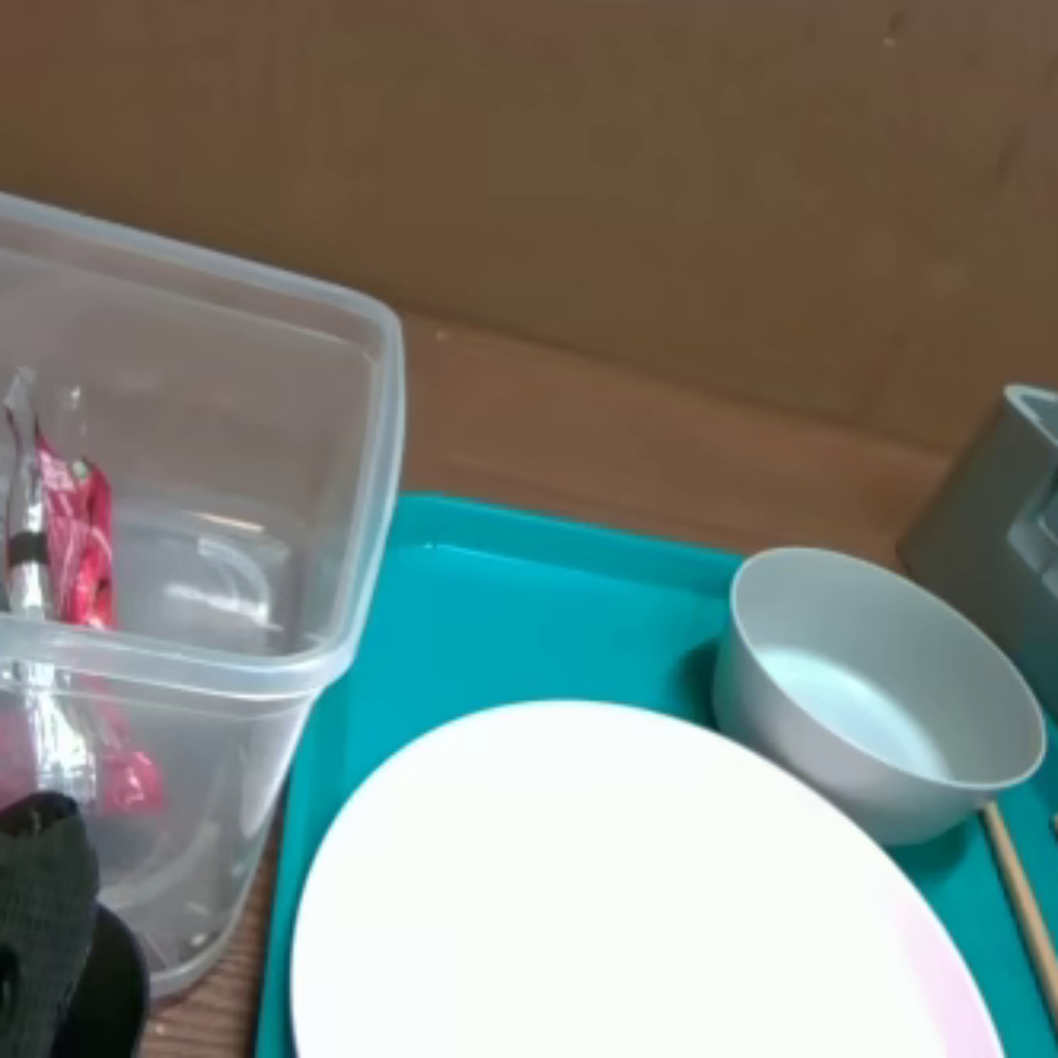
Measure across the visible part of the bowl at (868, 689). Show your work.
Actual size ≈ 11.3 cm
Edges: (733, 596), (1006, 788)
Size in the image = √((1006 - 733)² + (788 - 596)²) = 334 px
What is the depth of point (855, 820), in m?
0.331
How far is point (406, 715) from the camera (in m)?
0.332
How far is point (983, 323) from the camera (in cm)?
64.5
